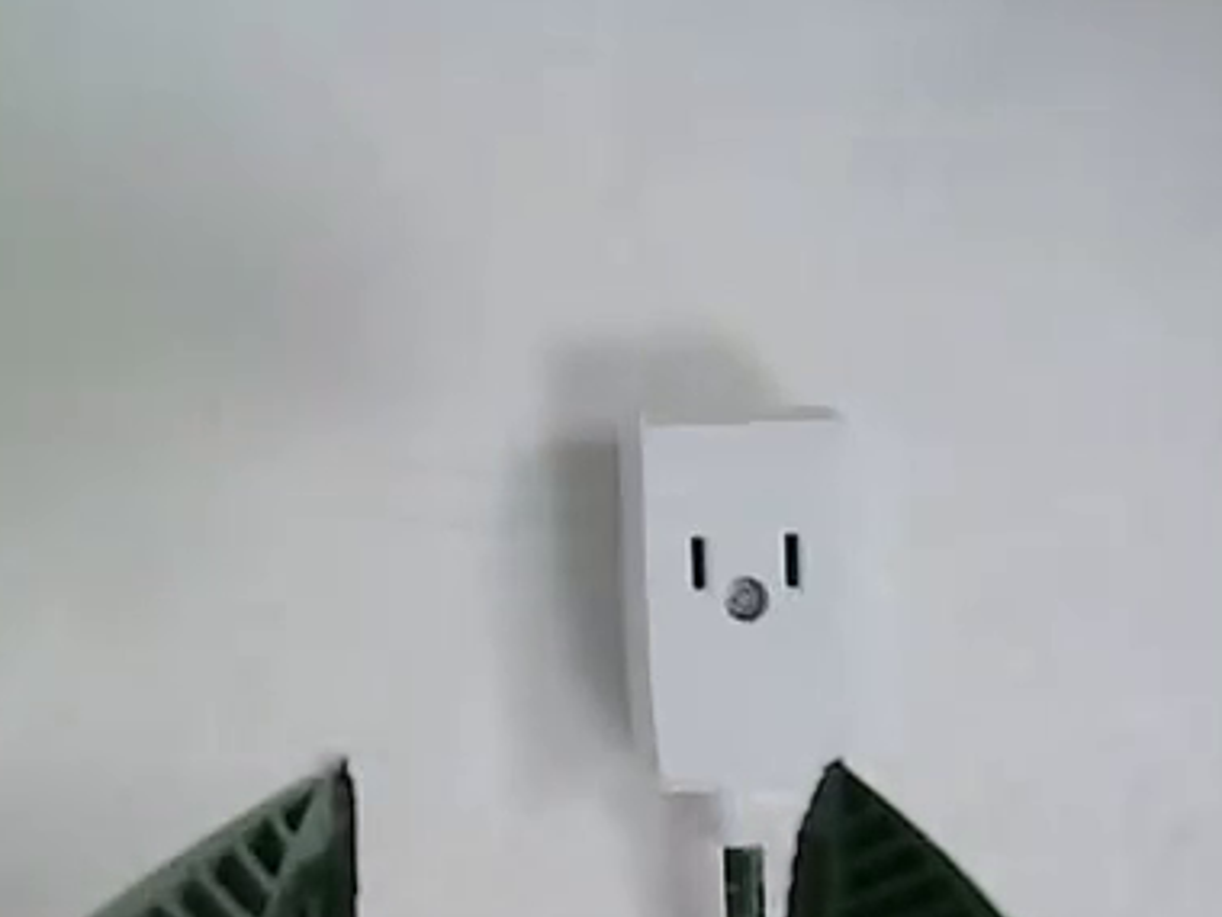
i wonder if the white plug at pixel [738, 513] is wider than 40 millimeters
No
